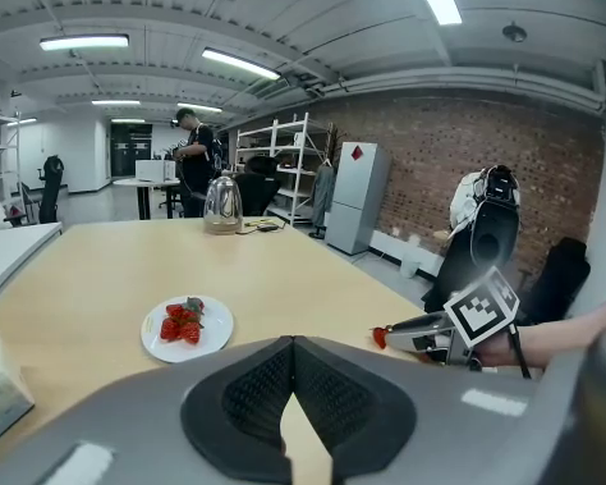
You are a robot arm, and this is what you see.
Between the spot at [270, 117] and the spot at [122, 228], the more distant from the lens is the spot at [270, 117].
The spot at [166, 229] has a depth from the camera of 2 feet.
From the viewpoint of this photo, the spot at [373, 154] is 7 feet away.
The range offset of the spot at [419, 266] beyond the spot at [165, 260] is 7 feet.
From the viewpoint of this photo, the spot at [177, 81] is 10 feet away.
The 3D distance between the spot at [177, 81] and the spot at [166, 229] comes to 15 feet.
